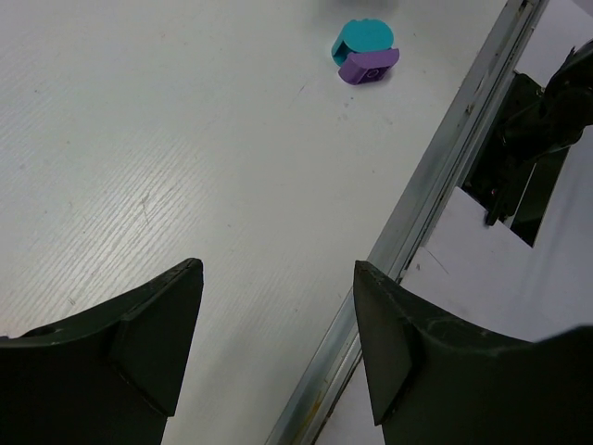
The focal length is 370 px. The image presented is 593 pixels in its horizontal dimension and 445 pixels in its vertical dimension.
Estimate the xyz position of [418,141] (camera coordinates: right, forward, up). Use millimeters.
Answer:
(150, 423, 99)

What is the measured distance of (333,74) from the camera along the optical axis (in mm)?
408

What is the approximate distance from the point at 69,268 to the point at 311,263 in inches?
8.37

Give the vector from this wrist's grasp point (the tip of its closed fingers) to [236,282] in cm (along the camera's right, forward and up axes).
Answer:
(-4.3, 18.6, -3.5)

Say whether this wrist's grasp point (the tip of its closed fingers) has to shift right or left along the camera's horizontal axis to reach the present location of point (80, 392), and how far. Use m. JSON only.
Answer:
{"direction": "left", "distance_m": 0.033}

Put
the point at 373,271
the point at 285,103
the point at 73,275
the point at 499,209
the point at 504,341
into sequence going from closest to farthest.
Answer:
the point at 504,341 → the point at 373,271 → the point at 73,275 → the point at 285,103 → the point at 499,209

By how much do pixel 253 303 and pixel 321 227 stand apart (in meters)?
0.102

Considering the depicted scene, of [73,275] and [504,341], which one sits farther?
[73,275]

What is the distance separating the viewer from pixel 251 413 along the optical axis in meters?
0.317

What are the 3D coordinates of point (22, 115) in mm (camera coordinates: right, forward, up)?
(-232, 313, 96)

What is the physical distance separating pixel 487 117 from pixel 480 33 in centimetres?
12.5

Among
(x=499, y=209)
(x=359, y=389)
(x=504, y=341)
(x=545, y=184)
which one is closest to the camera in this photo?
(x=504, y=341)

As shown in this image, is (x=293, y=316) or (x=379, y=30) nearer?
(x=293, y=316)

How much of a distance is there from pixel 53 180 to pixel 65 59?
11.6cm

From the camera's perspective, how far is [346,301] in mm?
360

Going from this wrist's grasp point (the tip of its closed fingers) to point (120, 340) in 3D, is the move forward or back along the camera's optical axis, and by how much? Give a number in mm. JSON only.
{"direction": "back", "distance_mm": 69}

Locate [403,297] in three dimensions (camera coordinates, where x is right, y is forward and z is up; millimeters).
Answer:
(32, 102, -20)

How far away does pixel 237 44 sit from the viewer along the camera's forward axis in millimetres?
384

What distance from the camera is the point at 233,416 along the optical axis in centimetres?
31.2

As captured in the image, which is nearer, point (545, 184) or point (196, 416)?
point (196, 416)

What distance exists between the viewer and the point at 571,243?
454mm

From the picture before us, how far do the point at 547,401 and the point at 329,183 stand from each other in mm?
346

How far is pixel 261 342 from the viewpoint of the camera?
0.331m

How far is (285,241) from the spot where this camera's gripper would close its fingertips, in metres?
0.206

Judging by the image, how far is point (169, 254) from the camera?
32.4 centimetres

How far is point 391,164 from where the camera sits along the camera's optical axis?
0.406m
